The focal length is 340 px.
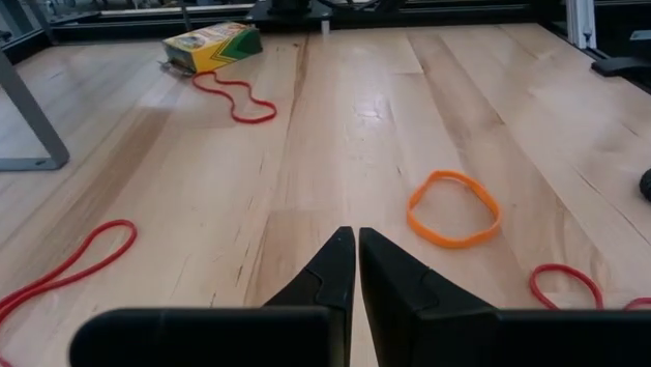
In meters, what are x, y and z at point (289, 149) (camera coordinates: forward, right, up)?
(0.268, -0.029, 0.027)

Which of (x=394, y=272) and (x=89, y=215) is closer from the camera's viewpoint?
(x=394, y=272)

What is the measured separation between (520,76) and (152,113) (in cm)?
37.8

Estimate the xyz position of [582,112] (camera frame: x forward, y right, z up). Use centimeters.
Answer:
(29.0, 22.5, 6.2)

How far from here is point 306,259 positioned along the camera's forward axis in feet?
0.611

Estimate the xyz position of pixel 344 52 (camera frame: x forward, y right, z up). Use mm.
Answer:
(425, 24, 166)

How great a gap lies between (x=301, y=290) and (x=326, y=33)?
477mm

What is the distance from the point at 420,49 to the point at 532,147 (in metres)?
0.223

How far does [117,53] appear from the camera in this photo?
46.6 centimetres

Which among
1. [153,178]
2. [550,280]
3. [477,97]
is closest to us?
[550,280]

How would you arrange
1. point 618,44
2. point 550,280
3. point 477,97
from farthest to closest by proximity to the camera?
point 618,44
point 477,97
point 550,280

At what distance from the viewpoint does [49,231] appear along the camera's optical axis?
0.694 feet

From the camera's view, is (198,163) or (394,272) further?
(198,163)

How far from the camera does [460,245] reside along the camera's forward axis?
0.612 ft

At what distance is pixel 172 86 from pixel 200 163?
0.532ft

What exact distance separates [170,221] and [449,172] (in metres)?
0.188

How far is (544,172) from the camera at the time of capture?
0.232 metres

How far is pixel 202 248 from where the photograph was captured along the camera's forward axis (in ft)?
0.642

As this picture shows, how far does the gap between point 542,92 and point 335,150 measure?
0.219 m

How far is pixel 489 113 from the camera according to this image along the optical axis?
0.970 ft

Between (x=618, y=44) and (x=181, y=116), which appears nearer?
(x=181, y=116)

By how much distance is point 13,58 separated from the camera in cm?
44.8

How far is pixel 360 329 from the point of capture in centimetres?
15.4
